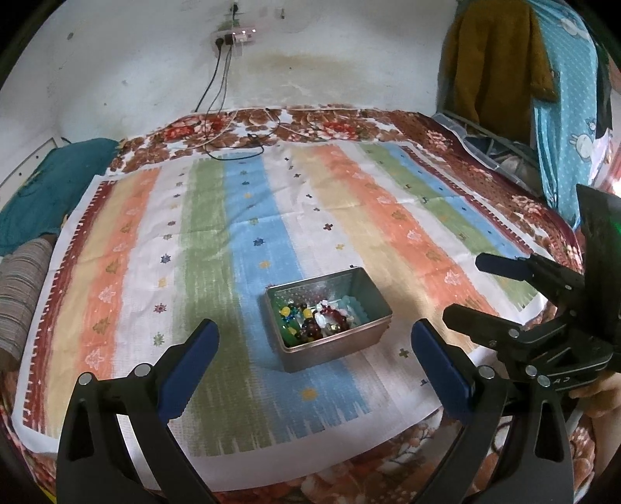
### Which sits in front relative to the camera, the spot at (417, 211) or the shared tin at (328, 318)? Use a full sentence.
Of the two, the spot at (417, 211) and the shared tin at (328, 318), the one nearest the camera is the shared tin at (328, 318).

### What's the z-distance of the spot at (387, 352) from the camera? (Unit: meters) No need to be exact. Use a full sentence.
The camera is separated from the spot at (387, 352) by 0.29 meters.

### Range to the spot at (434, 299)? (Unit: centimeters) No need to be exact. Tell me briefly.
The spot at (434, 299) is at a depth of 37 centimeters.

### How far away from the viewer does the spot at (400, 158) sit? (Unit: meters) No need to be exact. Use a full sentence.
The spot at (400, 158) lies at roughly 0.80 meters from the camera.

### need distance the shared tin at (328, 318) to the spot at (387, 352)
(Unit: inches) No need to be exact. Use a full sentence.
From the shared tin at (328, 318) to the spot at (387, 352) it is 4 inches.

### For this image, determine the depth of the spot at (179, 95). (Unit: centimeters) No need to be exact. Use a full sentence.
From where the picture was taken, the spot at (179, 95) is about 71 centimeters away.

